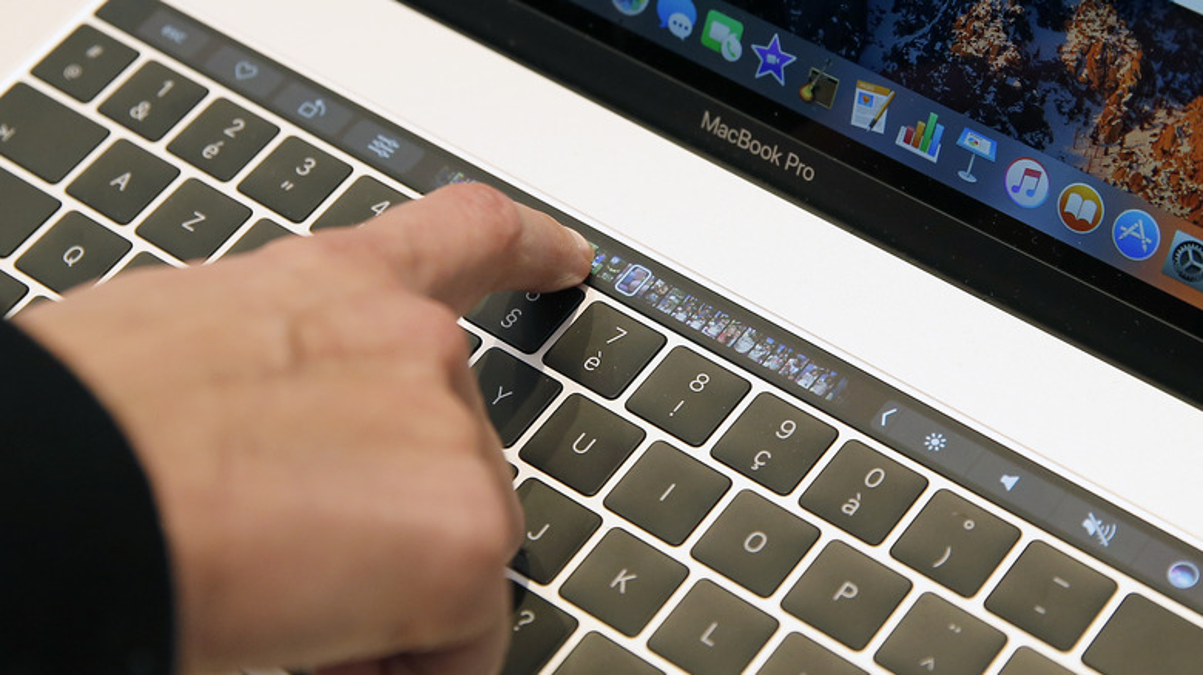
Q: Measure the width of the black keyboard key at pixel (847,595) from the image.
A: 1.8cm
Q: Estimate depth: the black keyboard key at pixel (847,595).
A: 32.1cm
